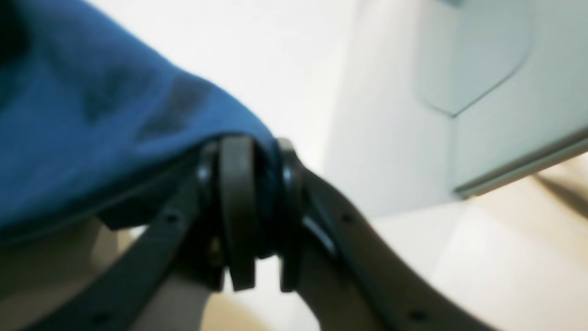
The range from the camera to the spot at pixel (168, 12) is 372 mm.
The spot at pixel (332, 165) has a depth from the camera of 370 mm.
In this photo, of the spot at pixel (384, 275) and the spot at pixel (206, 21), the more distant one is the spot at pixel (206, 21).
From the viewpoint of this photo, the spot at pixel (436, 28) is 517 mm away.
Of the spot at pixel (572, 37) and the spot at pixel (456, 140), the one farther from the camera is the spot at pixel (456, 140).
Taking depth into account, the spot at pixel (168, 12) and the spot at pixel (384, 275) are 381 mm apart.
